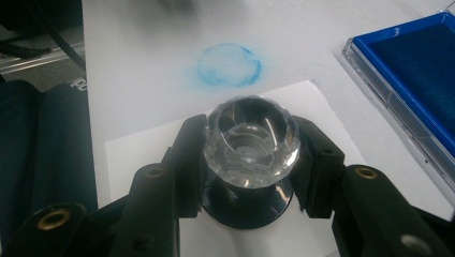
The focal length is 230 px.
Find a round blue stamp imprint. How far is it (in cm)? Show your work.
Pixel: (230, 66)
Endpoints: (198, 63), (261, 66)
Size in pixels = √((261 − 198)² + (66 − 63)²) = 63 px
Physical size ≈ 4.9 cm
Distance from the camera = focal length × physical size / size in pixels = 230 × 4.9 / 63 = 17.9 cm
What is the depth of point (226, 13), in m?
0.208
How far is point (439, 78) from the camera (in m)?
0.153
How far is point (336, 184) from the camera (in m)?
0.075
